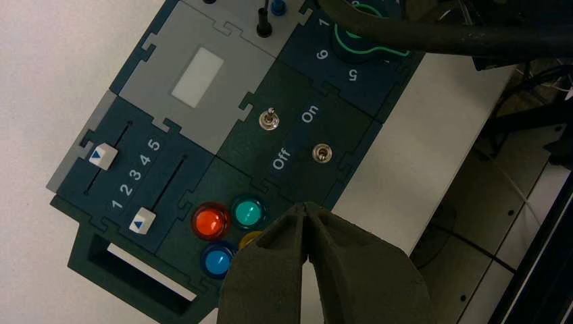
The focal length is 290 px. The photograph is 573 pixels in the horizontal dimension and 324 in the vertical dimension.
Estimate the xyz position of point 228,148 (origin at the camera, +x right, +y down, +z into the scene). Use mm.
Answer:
(-50, -13, 252)

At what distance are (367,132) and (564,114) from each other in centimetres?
39.6

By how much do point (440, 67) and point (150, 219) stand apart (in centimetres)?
35.2

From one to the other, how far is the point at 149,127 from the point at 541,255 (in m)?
0.43

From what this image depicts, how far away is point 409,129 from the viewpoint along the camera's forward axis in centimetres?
34.2

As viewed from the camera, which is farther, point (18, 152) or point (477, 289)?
point (477, 289)

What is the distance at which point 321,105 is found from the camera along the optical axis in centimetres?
25.4

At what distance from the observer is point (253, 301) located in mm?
69

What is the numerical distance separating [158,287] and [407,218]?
10.71 inches

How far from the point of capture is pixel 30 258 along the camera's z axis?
33.2 cm

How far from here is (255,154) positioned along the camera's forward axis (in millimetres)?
252

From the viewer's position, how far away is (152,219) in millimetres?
243

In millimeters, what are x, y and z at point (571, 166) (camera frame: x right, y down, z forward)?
(330, 2, 335)

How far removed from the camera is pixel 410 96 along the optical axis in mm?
344

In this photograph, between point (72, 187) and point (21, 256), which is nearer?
point (72, 187)

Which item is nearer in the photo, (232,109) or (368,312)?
(368,312)

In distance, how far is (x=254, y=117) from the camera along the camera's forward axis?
0.25 meters

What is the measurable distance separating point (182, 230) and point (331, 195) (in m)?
0.13

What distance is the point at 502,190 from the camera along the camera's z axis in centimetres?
45.8

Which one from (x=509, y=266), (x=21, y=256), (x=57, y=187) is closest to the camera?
(x=57, y=187)

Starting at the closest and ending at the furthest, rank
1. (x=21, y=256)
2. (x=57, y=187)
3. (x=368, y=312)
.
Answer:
(x=368, y=312)
(x=57, y=187)
(x=21, y=256)

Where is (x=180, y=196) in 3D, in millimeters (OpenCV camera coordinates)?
(-90, 27, 250)

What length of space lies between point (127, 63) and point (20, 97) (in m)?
0.19
